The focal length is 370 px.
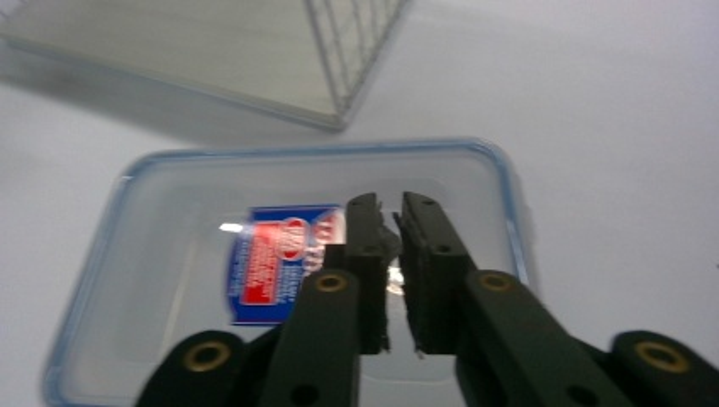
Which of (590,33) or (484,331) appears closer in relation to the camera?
(484,331)

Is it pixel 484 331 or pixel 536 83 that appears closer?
pixel 484 331

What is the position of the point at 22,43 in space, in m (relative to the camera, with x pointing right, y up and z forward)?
(-0.330, 0.159, 0.361)

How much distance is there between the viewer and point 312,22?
0.977ft

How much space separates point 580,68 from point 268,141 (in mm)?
230

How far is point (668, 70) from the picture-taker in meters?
0.248

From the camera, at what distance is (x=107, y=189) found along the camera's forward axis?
0.900 feet

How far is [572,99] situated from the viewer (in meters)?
0.249

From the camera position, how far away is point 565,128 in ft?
0.789

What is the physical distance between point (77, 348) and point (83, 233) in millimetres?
81

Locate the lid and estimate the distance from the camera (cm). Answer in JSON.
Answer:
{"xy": [172, 246], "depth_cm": 24.5}

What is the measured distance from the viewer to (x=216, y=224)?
247 mm

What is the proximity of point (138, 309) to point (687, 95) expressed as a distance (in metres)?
0.378

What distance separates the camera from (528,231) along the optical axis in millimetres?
214

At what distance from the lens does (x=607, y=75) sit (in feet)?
0.831

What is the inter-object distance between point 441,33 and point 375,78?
69mm

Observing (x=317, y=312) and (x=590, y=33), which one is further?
(x=590, y=33)

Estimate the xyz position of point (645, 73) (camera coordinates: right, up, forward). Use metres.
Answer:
(0.196, 0.089, 0.249)
